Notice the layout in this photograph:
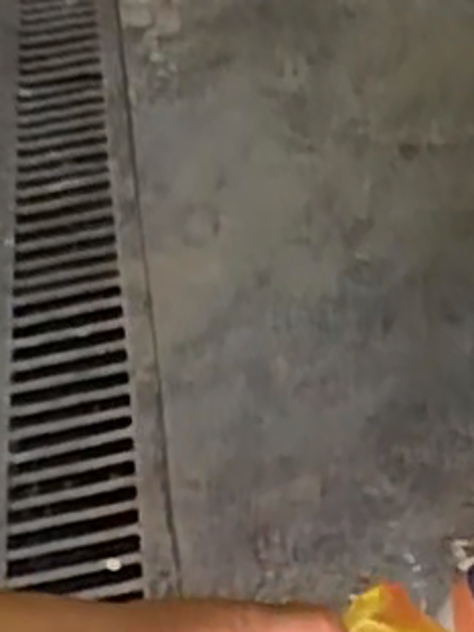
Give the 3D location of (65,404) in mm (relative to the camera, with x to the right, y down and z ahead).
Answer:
(-271, 142, 1946)

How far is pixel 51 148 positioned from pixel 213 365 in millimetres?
806

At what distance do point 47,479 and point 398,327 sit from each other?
604 millimetres

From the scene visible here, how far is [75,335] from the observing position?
2053mm

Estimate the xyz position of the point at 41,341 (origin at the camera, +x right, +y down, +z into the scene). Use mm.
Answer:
(-325, 44, 2051)

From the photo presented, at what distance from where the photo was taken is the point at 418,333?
6.314 ft

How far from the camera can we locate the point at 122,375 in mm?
1938

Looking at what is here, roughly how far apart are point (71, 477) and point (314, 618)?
1.377m

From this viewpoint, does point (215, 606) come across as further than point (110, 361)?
No

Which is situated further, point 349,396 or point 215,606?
point 349,396

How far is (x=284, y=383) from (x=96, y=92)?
100.3 cm

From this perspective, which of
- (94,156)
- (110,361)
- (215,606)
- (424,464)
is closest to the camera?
(215,606)

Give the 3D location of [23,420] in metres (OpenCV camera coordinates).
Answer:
(-0.340, 0.168, 1.956)

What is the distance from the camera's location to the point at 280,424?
1836 mm

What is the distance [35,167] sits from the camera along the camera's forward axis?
2.549 m

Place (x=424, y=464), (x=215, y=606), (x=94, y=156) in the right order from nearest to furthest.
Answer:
(x=215, y=606) < (x=424, y=464) < (x=94, y=156)

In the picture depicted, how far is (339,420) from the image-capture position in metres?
1.797

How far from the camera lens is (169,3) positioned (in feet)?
9.336

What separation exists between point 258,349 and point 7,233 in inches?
27.91

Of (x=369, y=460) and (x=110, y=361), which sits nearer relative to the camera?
(x=369, y=460)

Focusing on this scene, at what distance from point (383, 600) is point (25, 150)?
7.063 feet

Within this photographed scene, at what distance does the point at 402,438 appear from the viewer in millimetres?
1754

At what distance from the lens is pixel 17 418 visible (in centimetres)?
196.5
